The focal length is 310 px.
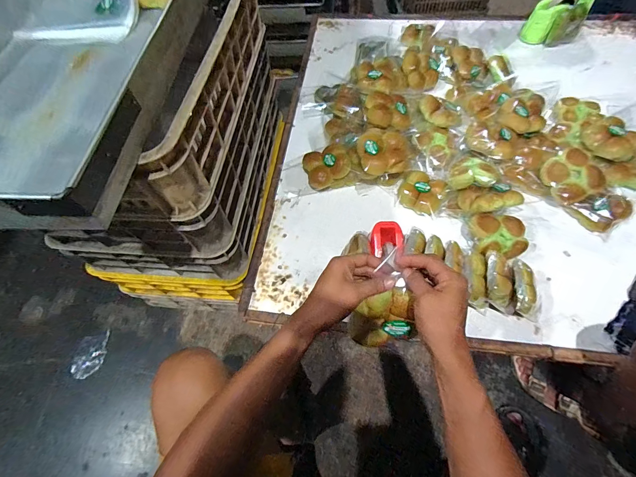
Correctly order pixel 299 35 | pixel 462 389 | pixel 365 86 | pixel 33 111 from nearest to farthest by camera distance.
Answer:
1. pixel 462 389
2. pixel 33 111
3. pixel 365 86
4. pixel 299 35

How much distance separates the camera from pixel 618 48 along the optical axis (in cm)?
102.2

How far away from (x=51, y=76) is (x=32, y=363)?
34.97 inches

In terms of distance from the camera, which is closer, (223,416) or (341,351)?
(223,416)

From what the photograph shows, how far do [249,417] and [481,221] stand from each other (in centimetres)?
59.5

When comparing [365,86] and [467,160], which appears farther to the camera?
[365,86]

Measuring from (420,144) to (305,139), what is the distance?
32.1cm

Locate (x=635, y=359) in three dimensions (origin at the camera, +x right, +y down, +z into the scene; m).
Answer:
(0.490, 0.187, 0.477)

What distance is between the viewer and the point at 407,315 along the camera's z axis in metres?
0.424

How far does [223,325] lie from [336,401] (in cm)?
38.8

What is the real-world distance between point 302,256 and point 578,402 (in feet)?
2.373

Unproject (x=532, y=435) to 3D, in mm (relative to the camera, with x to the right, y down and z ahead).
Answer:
(516, 475, 744)

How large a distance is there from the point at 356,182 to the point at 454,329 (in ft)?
1.744

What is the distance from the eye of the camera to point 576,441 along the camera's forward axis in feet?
2.357

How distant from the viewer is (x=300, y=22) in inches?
49.43

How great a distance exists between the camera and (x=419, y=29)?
1107 mm

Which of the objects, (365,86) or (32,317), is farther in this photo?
(32,317)

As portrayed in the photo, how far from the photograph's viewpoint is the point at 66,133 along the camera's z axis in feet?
1.363

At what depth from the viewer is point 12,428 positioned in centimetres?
85.5

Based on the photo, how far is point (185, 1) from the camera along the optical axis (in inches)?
19.29

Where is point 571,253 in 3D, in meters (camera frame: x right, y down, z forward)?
(0.571, 0.033, 0.697)

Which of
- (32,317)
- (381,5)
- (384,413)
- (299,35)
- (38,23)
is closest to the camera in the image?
(38,23)

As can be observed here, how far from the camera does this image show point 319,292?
39.9 cm
